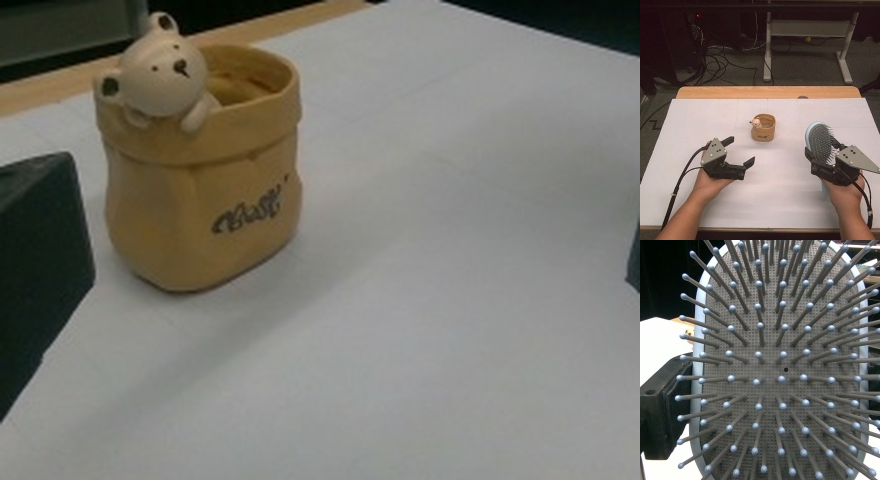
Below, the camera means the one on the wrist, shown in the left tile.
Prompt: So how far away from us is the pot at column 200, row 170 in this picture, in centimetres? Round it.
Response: 19 centimetres

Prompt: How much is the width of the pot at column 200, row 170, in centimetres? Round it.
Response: 7 centimetres

